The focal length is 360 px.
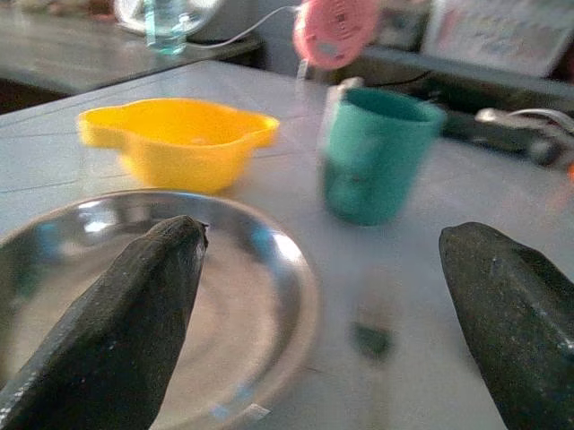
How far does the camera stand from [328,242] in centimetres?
27.5

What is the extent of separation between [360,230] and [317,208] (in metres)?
0.043

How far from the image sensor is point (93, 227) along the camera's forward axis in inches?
8.39

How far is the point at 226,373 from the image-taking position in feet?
0.562

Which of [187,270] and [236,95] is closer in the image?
[187,270]

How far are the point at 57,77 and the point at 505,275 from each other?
60.5 centimetres

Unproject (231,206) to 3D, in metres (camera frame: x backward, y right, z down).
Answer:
(-0.235, -0.036, -0.004)

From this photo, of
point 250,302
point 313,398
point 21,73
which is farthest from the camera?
point 21,73

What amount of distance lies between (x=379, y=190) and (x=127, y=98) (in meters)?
0.374

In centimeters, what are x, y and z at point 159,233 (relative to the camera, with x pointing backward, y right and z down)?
(-8.2, -2.9, 0.5)

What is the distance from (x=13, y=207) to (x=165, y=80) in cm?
37.4

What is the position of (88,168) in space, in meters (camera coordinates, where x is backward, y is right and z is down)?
(-0.310, -0.170, -0.037)

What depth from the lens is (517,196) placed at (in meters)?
0.407

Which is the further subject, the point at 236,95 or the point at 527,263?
the point at 236,95

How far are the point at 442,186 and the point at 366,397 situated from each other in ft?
0.925

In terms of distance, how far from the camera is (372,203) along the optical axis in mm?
266

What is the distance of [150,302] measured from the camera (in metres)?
0.066

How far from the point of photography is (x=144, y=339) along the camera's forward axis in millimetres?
64

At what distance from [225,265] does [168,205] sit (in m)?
0.054

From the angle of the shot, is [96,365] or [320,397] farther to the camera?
[320,397]

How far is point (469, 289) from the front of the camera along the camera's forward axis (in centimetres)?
8.4

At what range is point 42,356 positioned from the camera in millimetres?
54

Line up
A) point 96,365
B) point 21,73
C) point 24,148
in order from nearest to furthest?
point 96,365, point 24,148, point 21,73
